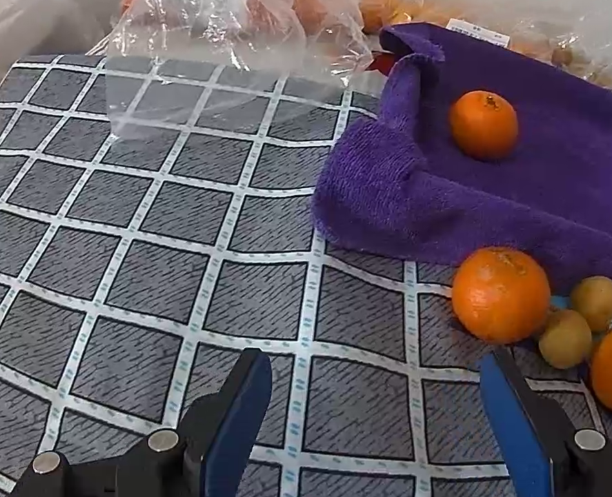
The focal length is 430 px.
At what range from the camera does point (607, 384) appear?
13.3cm

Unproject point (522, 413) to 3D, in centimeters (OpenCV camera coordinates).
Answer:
(4.5, 3.6, 7.7)

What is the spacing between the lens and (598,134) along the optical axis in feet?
0.926

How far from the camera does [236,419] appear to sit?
85mm

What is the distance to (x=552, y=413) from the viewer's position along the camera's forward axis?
0.075m

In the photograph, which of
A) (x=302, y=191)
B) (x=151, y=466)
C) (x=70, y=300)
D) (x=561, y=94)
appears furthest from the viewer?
(x=561, y=94)

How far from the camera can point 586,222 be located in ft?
0.681

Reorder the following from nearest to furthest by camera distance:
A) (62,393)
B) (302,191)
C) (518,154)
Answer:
(62,393) → (302,191) → (518,154)

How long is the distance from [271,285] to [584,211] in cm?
18.8

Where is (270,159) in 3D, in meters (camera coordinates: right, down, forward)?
(-0.019, -0.046, 0.218)

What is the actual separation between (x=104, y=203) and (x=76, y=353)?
78mm

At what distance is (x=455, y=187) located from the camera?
0.160 meters

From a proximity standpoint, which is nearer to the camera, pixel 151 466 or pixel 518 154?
pixel 151 466

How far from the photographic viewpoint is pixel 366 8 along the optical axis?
344 mm

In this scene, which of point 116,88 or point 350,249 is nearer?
point 350,249

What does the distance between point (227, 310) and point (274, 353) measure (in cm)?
2.7

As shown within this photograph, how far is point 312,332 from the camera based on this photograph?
150mm

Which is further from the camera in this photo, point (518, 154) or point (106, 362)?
point (518, 154)

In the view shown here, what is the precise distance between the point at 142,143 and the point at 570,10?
0.412 m

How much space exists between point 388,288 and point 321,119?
0.116m

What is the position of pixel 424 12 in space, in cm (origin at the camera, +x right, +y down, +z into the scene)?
(9.8, -21.2, 32.6)

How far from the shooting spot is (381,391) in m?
0.140

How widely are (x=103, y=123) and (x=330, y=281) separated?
169 millimetres
